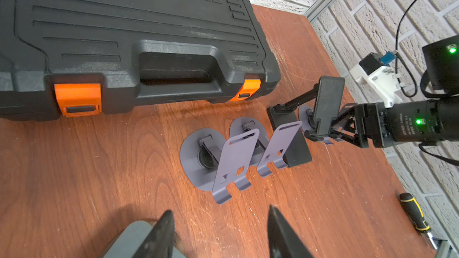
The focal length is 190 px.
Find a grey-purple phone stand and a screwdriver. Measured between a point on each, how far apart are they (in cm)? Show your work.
Grey-purple phone stand: pixel (210, 163), depth ~ 28.5 cm
Screwdriver: pixel (408, 201), depth ~ 47.5 cm
Gap across the image ~ 49.6 cm
Depth gap = 47.5 - 28.5 = 19.0 cm
Total distance = sqrt(gap across the image**2 + depth gap**2) = sqrt(49.6**2 + 19.0**2) = 53.1 cm
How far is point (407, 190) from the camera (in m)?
0.560
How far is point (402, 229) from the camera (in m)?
0.447
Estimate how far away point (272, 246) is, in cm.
8.6
